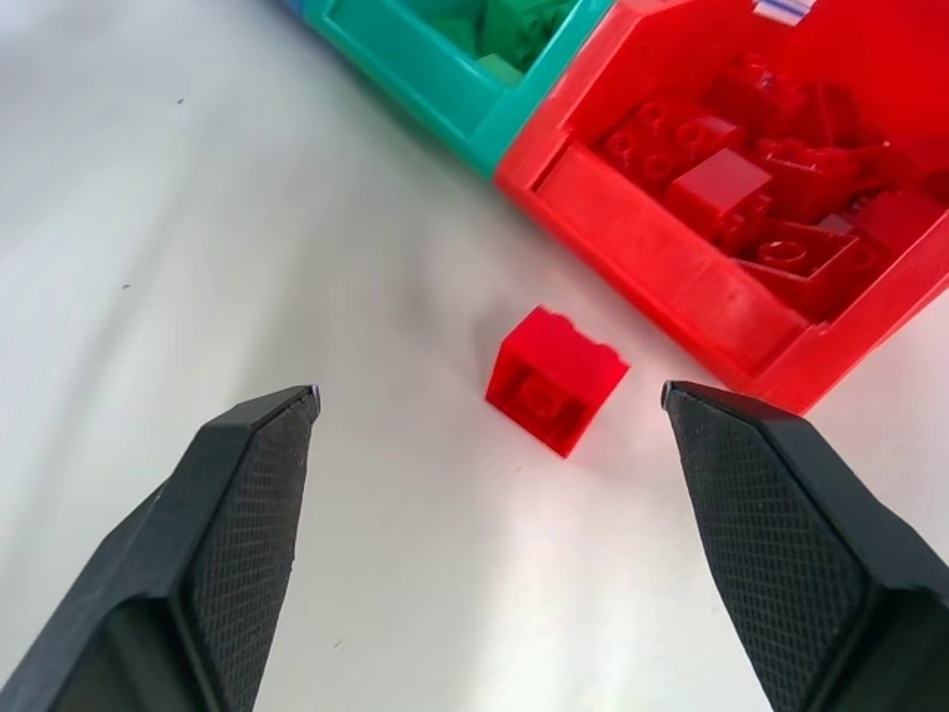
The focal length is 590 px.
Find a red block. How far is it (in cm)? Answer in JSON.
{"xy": [555, 377], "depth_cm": 15.6}
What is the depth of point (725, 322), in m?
0.164
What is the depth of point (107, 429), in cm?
17.1
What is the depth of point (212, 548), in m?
0.062
